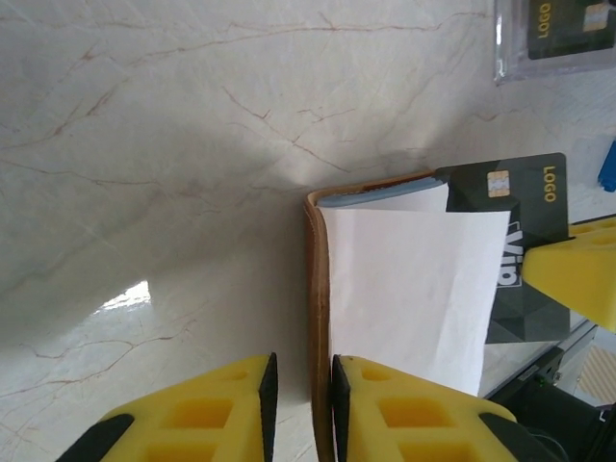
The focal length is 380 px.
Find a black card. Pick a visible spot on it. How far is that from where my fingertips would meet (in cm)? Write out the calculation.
Where the fingertips would meet: pixel (305, 375), depth ≈ 9.3 cm
Black card: pixel (526, 187), depth ≈ 16.2 cm
Forward = object depth − fingertip depth = 16.2 − 9.3 = 6.9 cm
Right of the fingertips ≈ 9.6 cm
Down from the fingertips ≈ -5.5 cm
Straight-line distance = √(forward² + right² + down²) = √(6.9² + 9.6² + (-5.5)²) = 13.0 cm
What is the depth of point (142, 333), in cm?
11.5
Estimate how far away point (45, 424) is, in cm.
10.4
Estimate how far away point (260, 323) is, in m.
0.144
